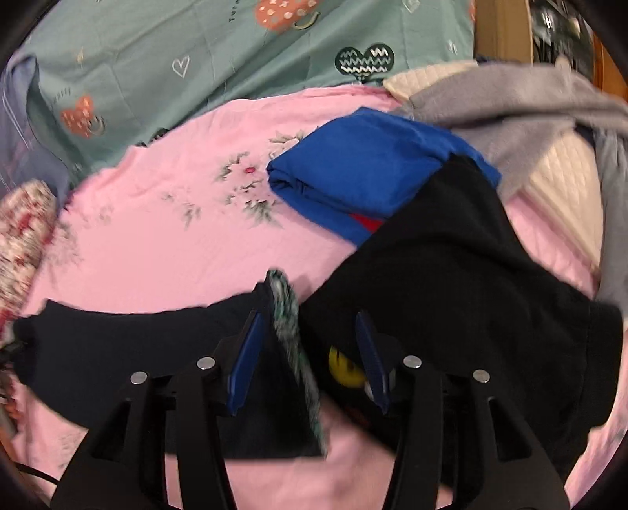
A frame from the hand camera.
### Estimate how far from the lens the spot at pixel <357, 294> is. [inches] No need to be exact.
Approximately 6 in.

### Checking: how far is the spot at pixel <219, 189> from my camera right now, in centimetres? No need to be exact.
Approximately 32 cm.

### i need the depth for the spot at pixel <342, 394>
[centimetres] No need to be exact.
Approximately 13 cm.

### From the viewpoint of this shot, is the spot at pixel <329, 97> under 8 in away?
No.

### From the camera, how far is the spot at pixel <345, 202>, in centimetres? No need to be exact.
Approximately 23 cm.

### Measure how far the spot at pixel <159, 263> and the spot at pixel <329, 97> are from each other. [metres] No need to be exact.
Approximately 0.43 m.

